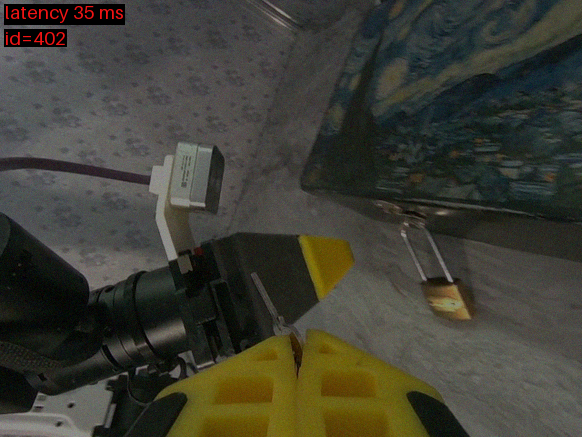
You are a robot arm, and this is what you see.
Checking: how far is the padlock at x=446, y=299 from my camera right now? About 229 mm.
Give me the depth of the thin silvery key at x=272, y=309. About 176 mm.
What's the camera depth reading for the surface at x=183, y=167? About 215 mm.
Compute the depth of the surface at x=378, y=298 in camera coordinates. About 309 mm.
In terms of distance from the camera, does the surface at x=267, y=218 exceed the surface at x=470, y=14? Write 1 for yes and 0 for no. 1
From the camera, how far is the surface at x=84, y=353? About 193 mm.
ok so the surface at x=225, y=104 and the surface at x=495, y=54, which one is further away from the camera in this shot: The surface at x=225, y=104.
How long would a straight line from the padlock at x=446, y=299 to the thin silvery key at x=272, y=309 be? About 122 mm.
